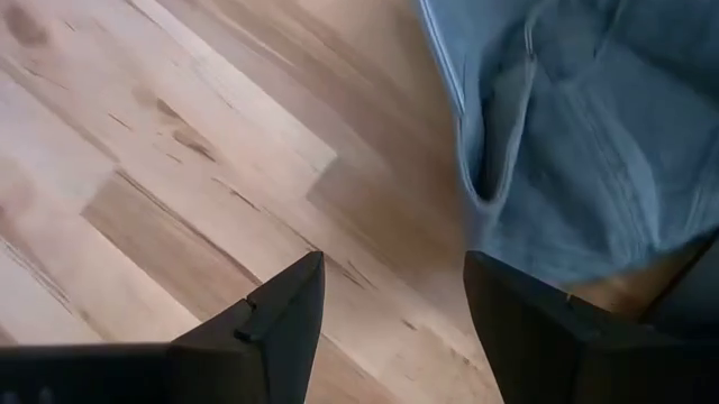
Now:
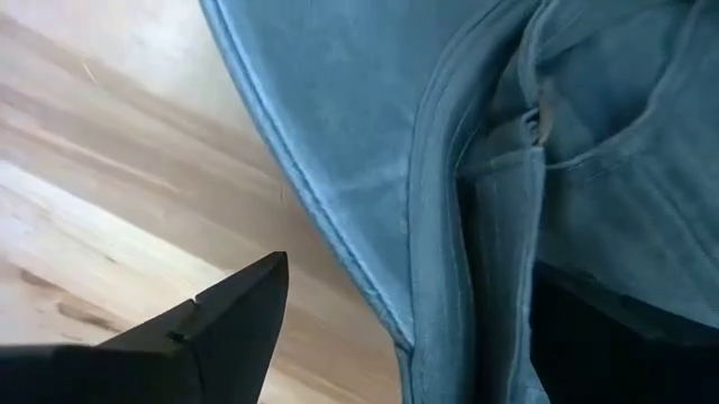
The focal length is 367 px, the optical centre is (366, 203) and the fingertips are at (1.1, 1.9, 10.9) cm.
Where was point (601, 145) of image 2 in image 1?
[553, 86]
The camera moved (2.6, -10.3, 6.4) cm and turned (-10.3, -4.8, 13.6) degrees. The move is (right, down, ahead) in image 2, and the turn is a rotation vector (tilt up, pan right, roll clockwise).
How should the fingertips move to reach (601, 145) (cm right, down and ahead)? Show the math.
In image 1: (553, 86)
Lens distortion: small
Corrected for the turn = (553, 86) rotated by (10.3, 4.8, -13.6) degrees = (567, -52)
Disparity in y = -52 - 145 = -197 px
Pixels from centre = -52 - 203 = -255 px
Depth = (focal length * move down - pixels from centre * move ahead) / disparity = (367 * (-10.3) - (-255) * 6.4) / (-197) = (-3780.1 - (-1632)) / (-197) = -2148.1 / (-197) = 10.9 cm
Right of the camera = (x - centre x) * depth / focal length = (601 - 366) * 10.9 / 367 = 7.0 cm
Down from the camera = (y - centre y) * depth / focal length = (145 - 203) * 10.9 / 367 = -1.7 cm
From the fingertips = (right, down, depth) - fingertips = (7.0, -1.7, 10.9) - (1.1, 1.9, 10.9) = (5.9, -3.6, 0.0) cm
Between the fingers? no
